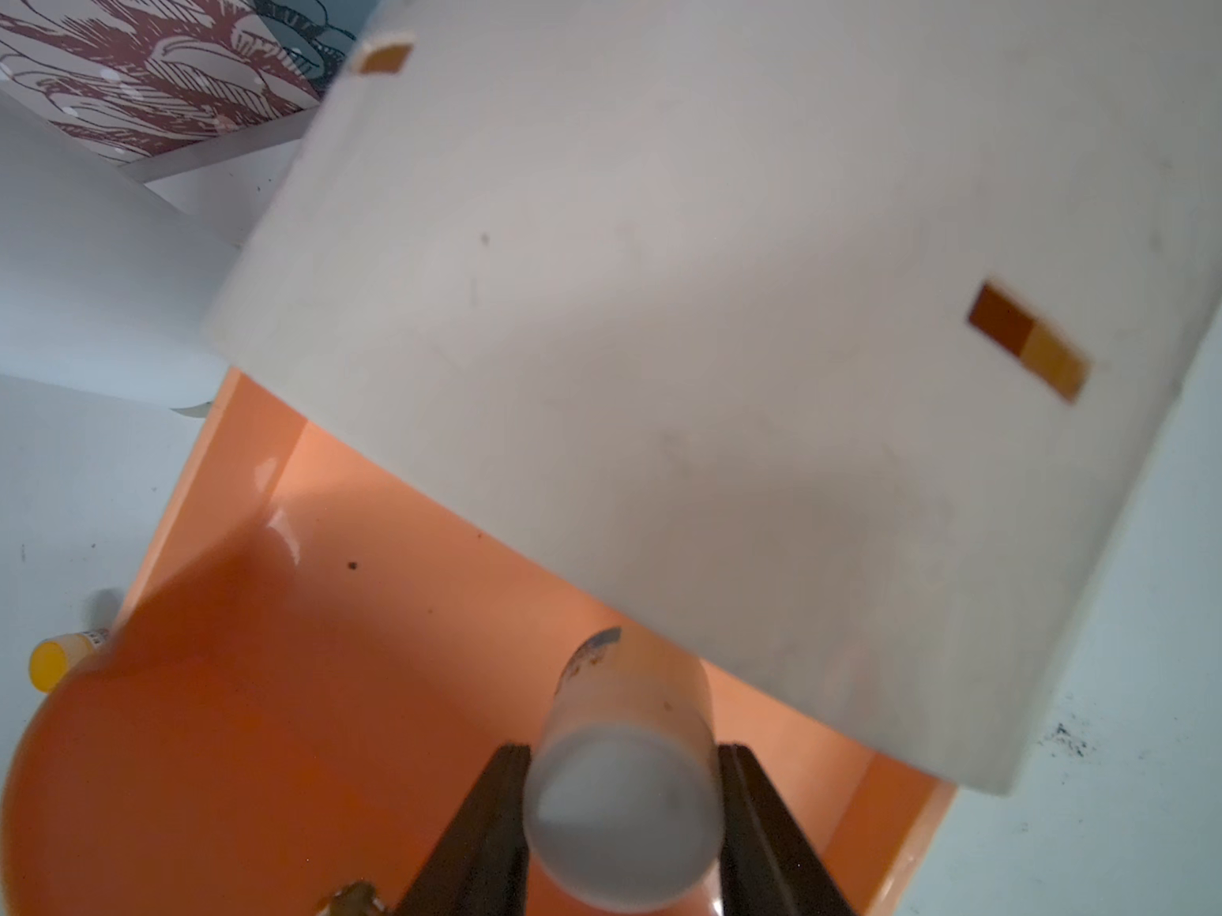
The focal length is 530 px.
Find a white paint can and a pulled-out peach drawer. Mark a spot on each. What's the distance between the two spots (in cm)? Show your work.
White paint can: pixel (620, 820), depth ~ 8.0 cm
Pulled-out peach drawer: pixel (252, 739), depth ~ 14.9 cm
Offset in the image plane ~ 10.5 cm
Depth offset = 14.9 - 8.0 = 6.9 cm
Total distance = sqrt(offset in the image plane**2 + depth offset**2) = sqrt(10.5**2 + 6.9**2) = 12.6 cm
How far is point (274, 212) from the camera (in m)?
0.10
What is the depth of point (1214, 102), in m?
0.08
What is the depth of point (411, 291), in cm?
7.9
